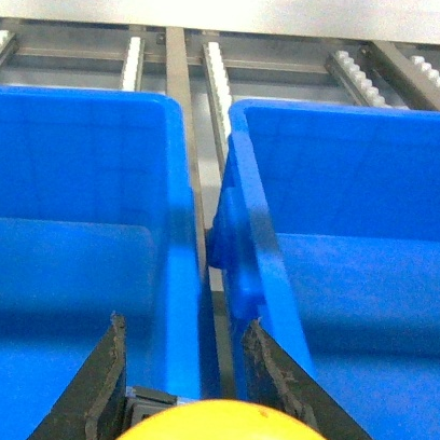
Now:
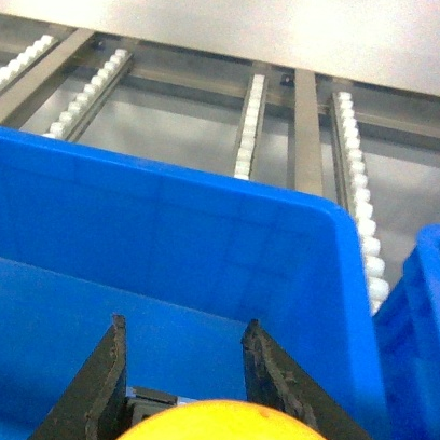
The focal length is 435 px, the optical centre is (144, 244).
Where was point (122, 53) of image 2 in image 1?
[4, 33]
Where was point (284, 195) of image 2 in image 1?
[124, 96]
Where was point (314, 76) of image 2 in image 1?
[183, 31]
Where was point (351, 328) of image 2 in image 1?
[171, 170]
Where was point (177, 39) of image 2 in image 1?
[54, 14]
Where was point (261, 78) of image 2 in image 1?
[138, 39]
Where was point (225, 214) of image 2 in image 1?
[82, 122]
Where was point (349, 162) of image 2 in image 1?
[218, 97]
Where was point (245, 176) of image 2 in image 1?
hidden
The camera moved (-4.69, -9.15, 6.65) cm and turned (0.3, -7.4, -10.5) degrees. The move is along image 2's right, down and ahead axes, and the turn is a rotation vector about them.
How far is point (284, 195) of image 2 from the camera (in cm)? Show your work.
Match in image 1: (124, 96)
Lens distortion: small
With the camera's turn undone = (124, 96) rotated by (-0.3, 7.4, 10.5) degrees = (207, 102)
Shift in y = 102 - 195 = -93 px
Pixels from centre = 102 - 244 = -142 px
Depth = (focal length · move down - pixels from centre · move ahead) / shift = (435 · (-9.15) - (-142) · 6.65) / (-93) = (-3980.25 - (-944.3)) / (-93) = -3035.95 / (-93) = 32.6 cm
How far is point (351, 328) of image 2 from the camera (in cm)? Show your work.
Match in image 1: (171, 170)
Lens distortion: small
With the camera's turn undone = (171, 170) rotated by (-0.3, 7.4, 10.5) degrees = (241, 182)
Shift in y = 182 - 328 = -146 px
Pixels from centre = 182 - 244 = -62 px
Depth = (focal length · move down - pixels from centre · move ahead) / shift = (435 · (-9.15) - (-62) · 6.65) / (-146) = (-3980.25 - (-412.3)) / (-146) = -3567.95 / (-146) = 24.4 cm
